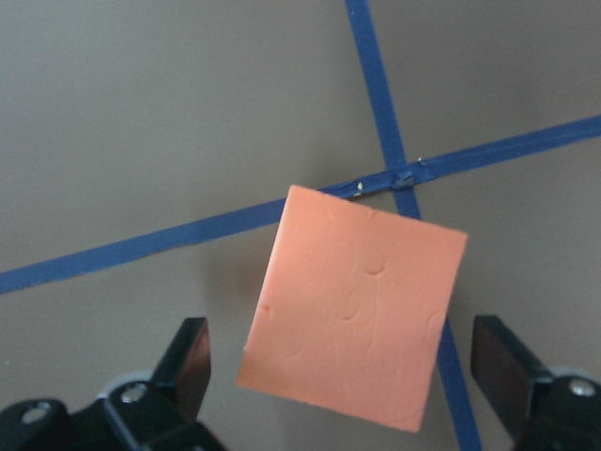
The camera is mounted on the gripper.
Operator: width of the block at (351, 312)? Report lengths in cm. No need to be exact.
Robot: 6 cm
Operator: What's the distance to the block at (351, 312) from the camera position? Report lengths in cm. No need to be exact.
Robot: 14 cm
